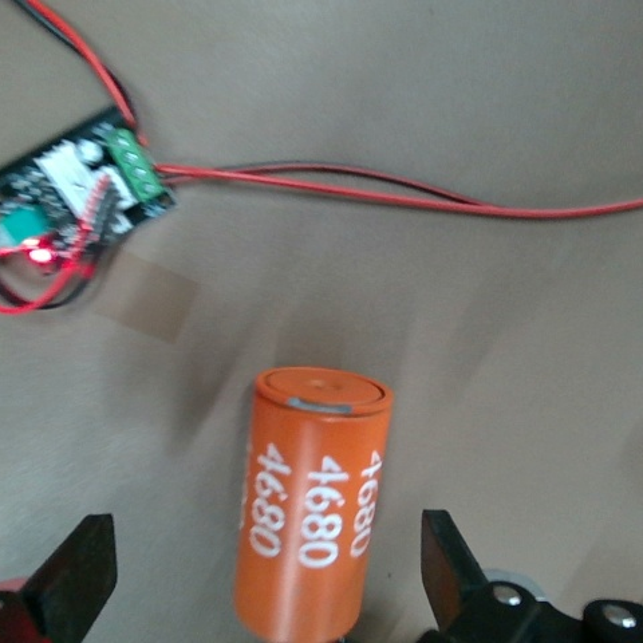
need to line up on the small circuit board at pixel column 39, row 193, how much each way
Answer: left 71 mm, up 103 mm
Determine the displacement, expressed in the gripper frame, that brings the fingertips to the orange cylinder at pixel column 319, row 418.
Answer: right 15 mm, up 37 mm, back 11 mm
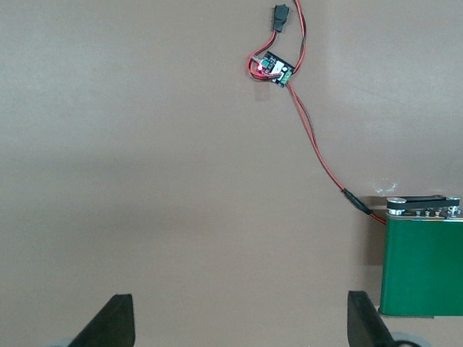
need to line up on the small circuit board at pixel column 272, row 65, how much each way
Answer: right 20 mm, up 175 mm
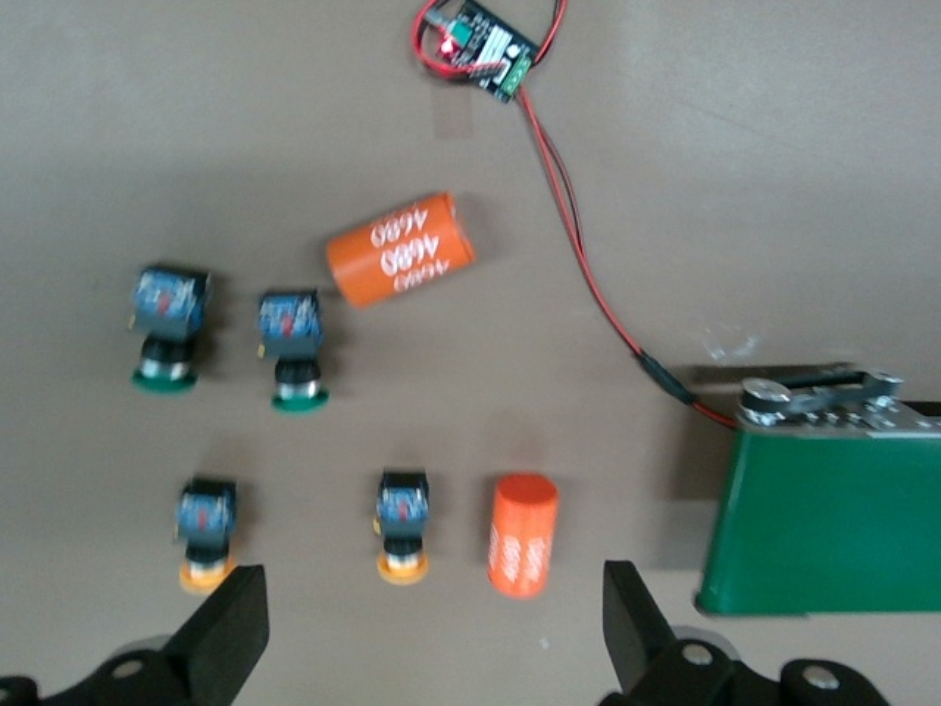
need to line up on the small circuit board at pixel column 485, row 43, how much each way
Answer: right 16 mm, up 224 mm
